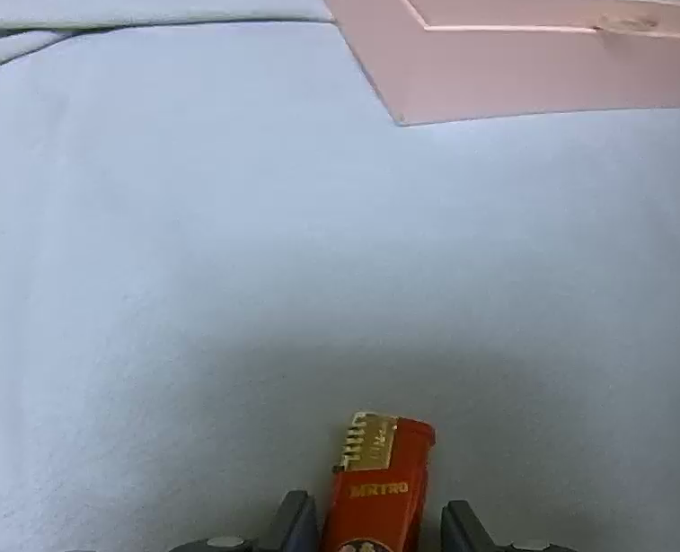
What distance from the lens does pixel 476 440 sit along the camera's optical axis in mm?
192

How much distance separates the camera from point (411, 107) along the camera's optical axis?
268mm

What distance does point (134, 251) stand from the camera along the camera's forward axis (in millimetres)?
218

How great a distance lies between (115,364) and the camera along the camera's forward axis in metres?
0.192

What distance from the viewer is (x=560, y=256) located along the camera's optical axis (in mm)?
243

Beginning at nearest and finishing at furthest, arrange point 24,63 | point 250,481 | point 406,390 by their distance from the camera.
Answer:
point 250,481 < point 406,390 < point 24,63

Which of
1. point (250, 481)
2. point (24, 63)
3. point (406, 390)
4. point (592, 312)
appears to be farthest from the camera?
point (24, 63)

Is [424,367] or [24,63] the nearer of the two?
[424,367]

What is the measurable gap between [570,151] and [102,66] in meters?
0.212

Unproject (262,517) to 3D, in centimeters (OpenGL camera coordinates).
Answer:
(-2.1, -6.4, -16.9)

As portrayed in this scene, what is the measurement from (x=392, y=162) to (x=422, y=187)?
16 millimetres

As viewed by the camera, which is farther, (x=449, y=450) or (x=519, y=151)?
(x=519, y=151)

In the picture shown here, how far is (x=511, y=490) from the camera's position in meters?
0.182

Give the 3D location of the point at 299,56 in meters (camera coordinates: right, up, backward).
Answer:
(-0.019, 0.102, -0.298)

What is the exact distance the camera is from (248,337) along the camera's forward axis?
0.203 metres

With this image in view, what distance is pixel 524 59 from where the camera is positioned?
0.856 ft

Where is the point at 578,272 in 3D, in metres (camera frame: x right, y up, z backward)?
(0.089, 0.003, -0.239)

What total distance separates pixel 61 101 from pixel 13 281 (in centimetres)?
9.5

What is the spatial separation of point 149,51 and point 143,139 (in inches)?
2.45

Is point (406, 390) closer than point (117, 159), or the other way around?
point (406, 390)

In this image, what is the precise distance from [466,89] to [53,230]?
0.170 metres

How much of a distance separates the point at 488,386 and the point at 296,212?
91mm

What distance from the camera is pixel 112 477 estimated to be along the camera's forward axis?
170mm
